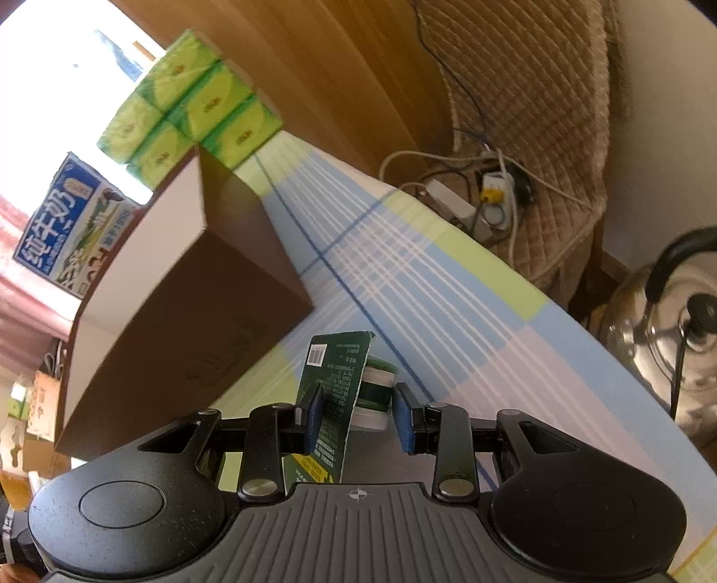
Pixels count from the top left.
1. Compare point (298, 418) with the quilted chair at (538, 112): which one is closer to the camera?
point (298, 418)
2. Is point (445, 33) or point (618, 378) the nearer one?
point (618, 378)
3. Which one is more in the foreground, point (403, 237) or point (541, 102)?
point (403, 237)
4. Does point (243, 96) fall at a range of less than 8 inches from the camera? Reply YES or NO.
NO
5. Point (597, 517): less than 0.7 inches from camera? Reply YES or NO.
NO
